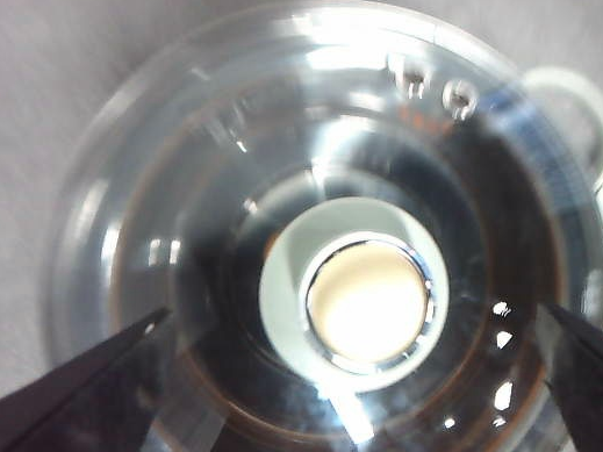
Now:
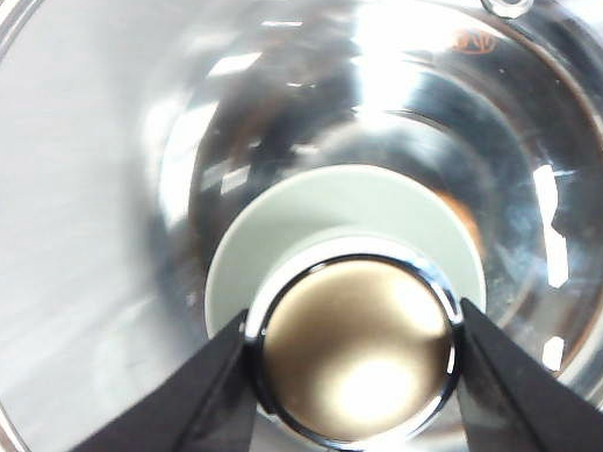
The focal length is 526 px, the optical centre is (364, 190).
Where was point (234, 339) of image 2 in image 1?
on the gripper
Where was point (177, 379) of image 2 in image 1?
on the gripper
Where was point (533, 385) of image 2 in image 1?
on the gripper
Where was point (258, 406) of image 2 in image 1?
on the gripper
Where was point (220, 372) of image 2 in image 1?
on the gripper
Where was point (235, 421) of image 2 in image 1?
on the gripper
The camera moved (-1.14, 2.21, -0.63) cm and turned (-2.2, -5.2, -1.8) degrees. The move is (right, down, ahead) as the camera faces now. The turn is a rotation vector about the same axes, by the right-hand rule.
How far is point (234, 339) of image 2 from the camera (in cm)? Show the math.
Match in image 1: it moves with the camera, so can't triangulate
Estimated depth ≈ 10.4 cm
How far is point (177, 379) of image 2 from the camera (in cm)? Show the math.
Match in image 1: it moves with the camera, so can't triangulate
Estimated depth ≈ 8.9 cm
